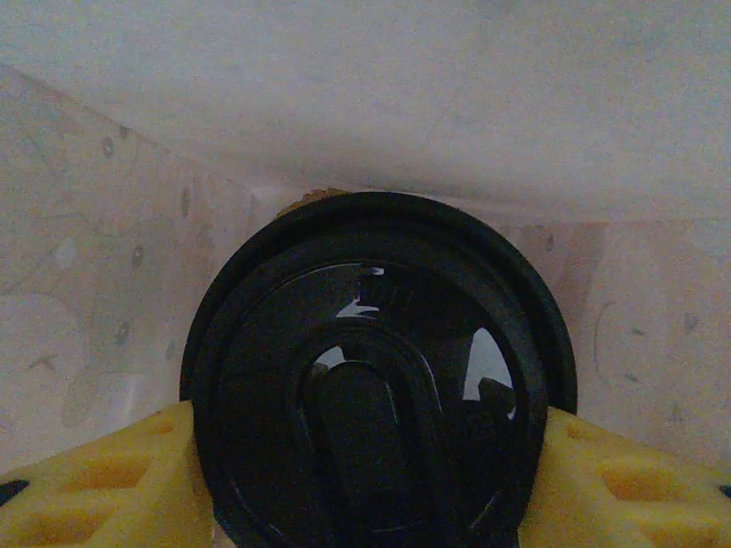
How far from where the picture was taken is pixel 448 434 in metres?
0.084

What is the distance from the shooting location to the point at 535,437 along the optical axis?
0.265 ft

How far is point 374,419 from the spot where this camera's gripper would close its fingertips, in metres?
0.013

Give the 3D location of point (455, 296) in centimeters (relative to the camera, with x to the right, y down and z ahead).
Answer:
(1.7, 0.4, 8.4)

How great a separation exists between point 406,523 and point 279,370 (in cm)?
3.7

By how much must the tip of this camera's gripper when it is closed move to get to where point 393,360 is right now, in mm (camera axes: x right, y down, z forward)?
(4, -18, -12)

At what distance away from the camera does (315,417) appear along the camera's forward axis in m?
0.084

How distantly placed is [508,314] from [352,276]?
3.0cm

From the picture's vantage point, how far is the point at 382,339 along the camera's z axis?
8.3 cm

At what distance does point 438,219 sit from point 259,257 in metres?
0.037

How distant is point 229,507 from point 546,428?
0.061 meters

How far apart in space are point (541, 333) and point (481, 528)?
3.9 centimetres

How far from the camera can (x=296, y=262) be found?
8.6 cm

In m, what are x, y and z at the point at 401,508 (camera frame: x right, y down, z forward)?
(0.007, 0.043, 0.082)

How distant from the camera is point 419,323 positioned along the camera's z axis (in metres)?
0.084

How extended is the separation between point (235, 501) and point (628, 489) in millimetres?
68

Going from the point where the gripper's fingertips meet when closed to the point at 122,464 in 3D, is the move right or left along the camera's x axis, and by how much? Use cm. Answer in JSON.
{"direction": "left", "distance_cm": 4.0}

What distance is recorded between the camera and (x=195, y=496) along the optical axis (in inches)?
2.90

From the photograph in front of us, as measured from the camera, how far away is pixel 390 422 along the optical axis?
8.2 cm

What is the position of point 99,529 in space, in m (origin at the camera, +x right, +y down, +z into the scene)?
(-0.033, 0.032, 0.055)

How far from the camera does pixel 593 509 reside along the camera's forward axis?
0.058 m
